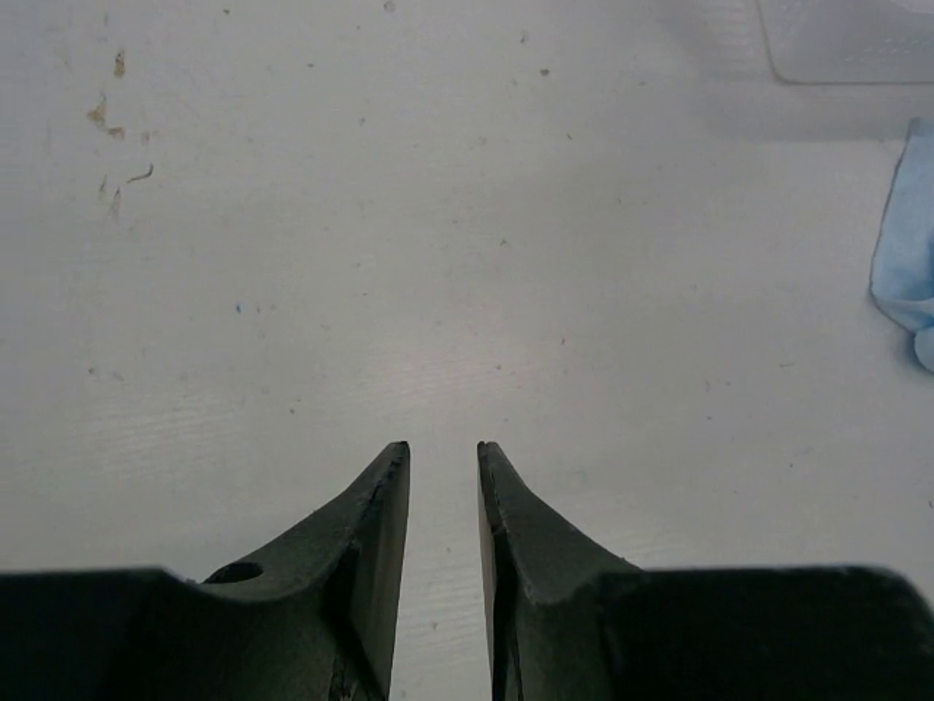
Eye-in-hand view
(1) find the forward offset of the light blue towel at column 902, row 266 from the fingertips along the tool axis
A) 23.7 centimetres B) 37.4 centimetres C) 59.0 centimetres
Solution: A
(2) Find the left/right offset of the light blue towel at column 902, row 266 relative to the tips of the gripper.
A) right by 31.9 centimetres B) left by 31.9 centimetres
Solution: A
